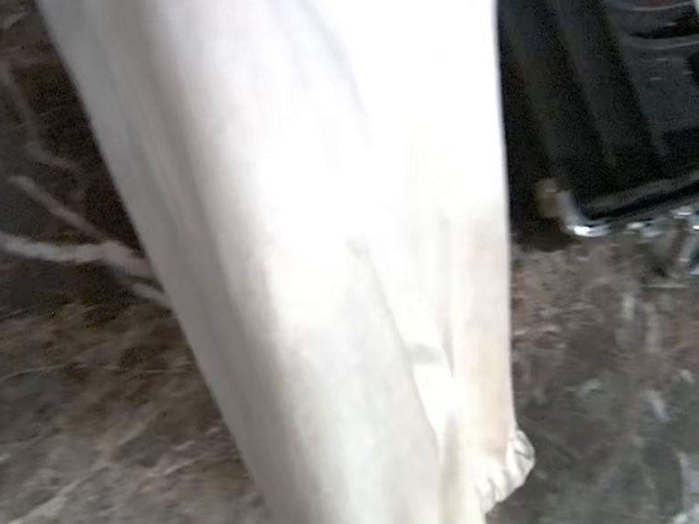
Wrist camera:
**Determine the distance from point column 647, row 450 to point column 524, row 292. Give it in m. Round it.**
0.09 m.

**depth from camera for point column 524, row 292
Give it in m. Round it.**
0.26 m.

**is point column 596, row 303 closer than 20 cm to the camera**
No.

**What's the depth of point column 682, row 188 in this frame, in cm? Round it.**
29 cm.

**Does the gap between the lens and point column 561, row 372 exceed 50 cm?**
No.

